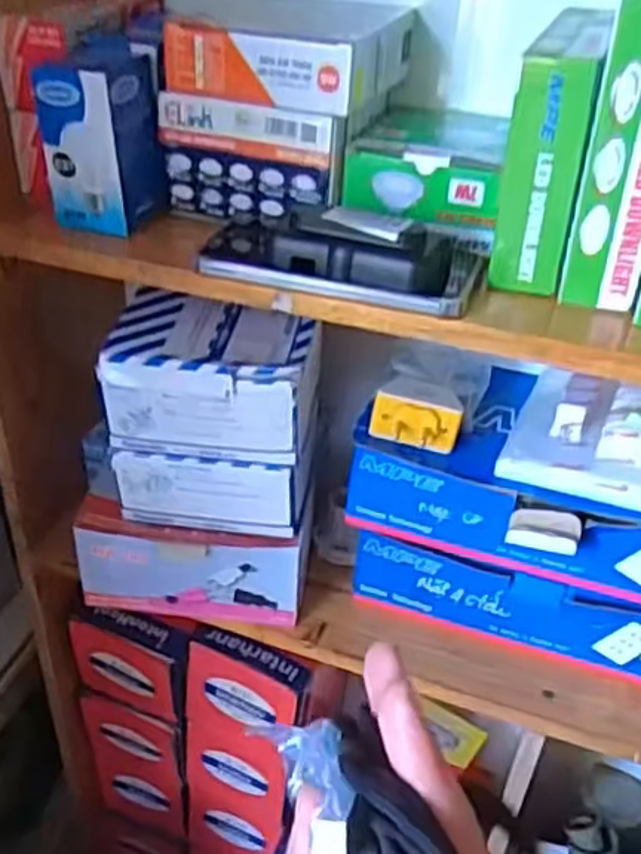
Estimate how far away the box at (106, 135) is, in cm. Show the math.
Endpoints: (89, 35), (114, 238)
Actual size ≈ 13.6 cm
Size in the image = √((114 − 89)² + (238 − 35)²) = 205 px
Focal length ≈ 880 px
Distance from the camera = focal length × actual size / size in the image = 880 × 13.6 / 205 = 58.4 cm
